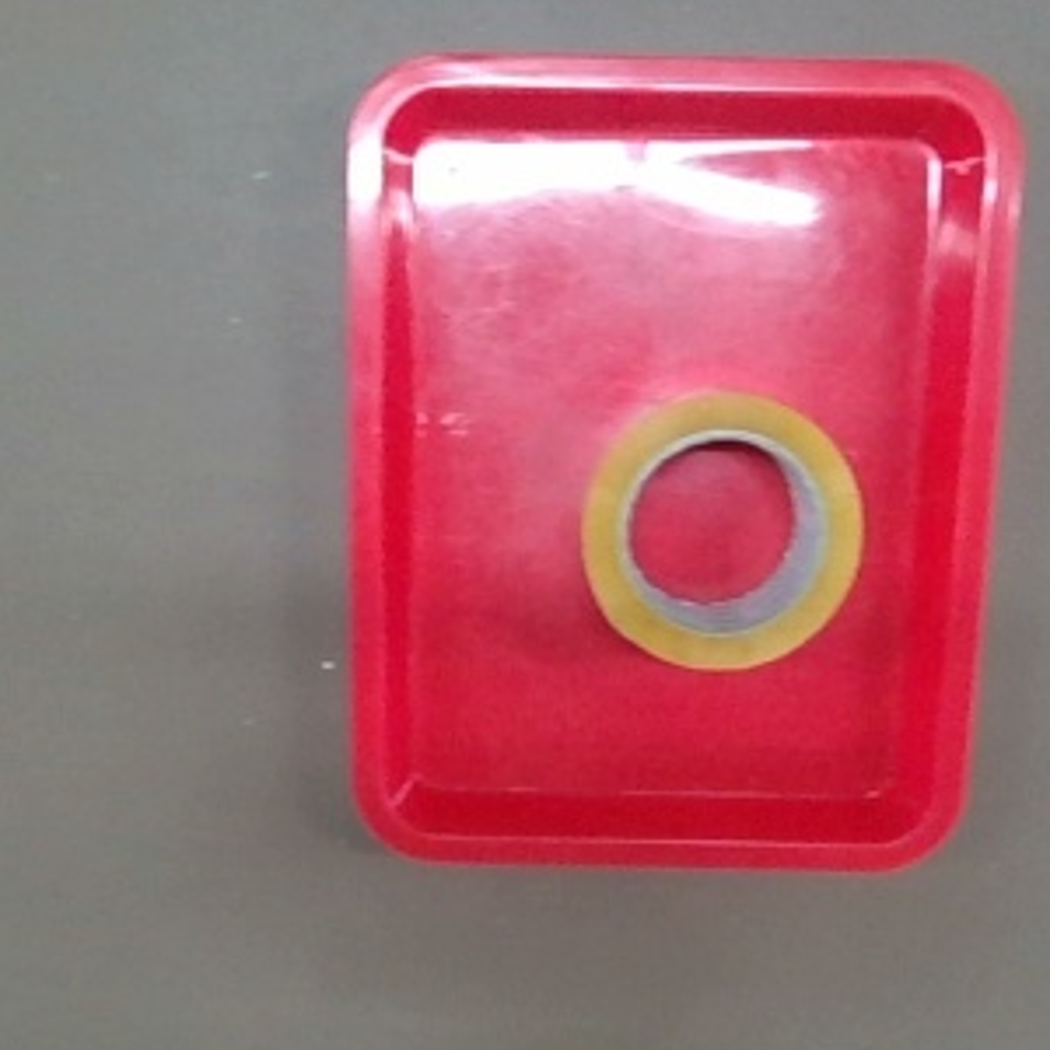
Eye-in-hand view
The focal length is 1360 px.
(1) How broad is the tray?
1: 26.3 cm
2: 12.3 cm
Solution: 1
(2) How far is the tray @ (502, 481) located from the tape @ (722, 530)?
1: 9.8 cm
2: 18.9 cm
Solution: 1
